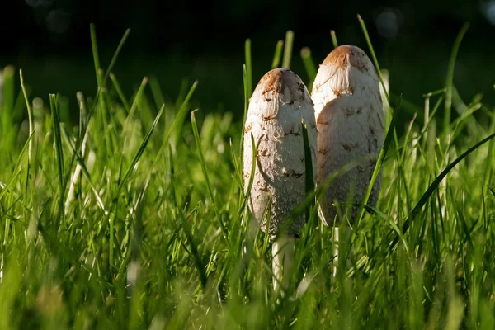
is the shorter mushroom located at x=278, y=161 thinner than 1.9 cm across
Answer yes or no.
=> no
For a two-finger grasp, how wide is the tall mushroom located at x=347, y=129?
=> 4.1 cm
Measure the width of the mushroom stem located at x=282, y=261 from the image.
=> 1.3 cm
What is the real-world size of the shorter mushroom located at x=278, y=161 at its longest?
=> 13.7 cm
